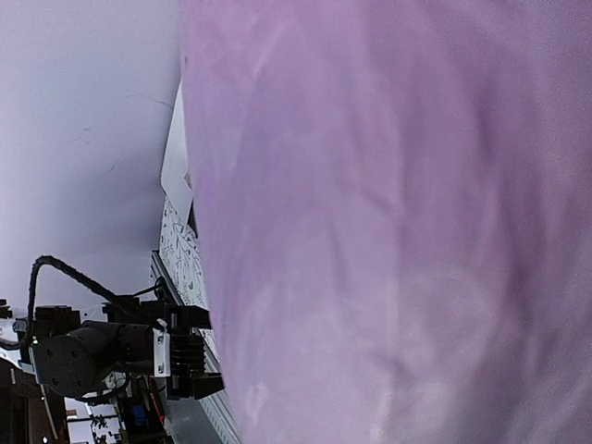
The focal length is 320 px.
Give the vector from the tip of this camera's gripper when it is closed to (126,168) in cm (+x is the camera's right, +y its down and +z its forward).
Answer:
(-40.6, -17.4, 57.1)

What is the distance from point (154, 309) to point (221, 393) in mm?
238

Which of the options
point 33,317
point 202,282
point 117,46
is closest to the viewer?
point 33,317

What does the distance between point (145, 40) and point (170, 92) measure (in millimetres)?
143

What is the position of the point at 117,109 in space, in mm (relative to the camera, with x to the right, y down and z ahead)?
(-407, -251, 605)

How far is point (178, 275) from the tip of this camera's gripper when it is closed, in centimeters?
54.6

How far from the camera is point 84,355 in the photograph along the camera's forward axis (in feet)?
0.691

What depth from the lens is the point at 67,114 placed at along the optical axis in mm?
535

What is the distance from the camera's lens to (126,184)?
0.677m

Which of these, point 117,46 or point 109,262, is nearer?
point 117,46

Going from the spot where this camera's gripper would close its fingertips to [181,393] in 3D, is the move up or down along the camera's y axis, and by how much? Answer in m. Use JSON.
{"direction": "down", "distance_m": 0.121}

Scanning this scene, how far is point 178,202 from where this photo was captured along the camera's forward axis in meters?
0.574

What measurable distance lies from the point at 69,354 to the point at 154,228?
583 millimetres

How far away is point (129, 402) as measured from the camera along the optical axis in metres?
2.555

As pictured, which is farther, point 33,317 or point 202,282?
point 202,282

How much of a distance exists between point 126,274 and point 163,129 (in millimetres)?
391

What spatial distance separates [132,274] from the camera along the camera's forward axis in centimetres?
76.4

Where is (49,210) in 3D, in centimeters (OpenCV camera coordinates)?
(-57.8, -2.4, 57.7)

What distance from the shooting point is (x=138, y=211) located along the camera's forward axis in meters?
0.717

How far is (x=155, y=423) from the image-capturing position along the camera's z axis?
98.58 inches

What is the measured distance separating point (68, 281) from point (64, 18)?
635 mm

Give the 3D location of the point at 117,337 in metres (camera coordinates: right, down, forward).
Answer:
(-0.192, 0.124, 0.282)

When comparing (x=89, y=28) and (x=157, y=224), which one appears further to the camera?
(x=157, y=224)

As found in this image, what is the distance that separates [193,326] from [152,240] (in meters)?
0.544

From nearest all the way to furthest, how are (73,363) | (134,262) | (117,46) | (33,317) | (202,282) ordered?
1. (73,363)
2. (33,317)
3. (202,282)
4. (117,46)
5. (134,262)

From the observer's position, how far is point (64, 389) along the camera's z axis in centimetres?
19.8
